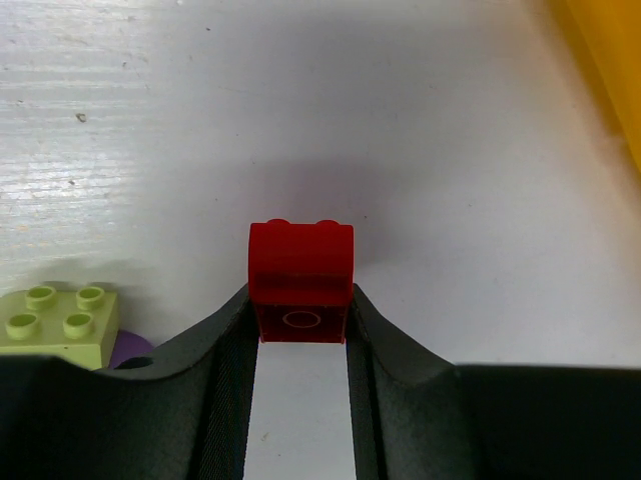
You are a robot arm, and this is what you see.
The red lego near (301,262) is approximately 3 cm in width.
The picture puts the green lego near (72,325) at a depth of 13 cm.
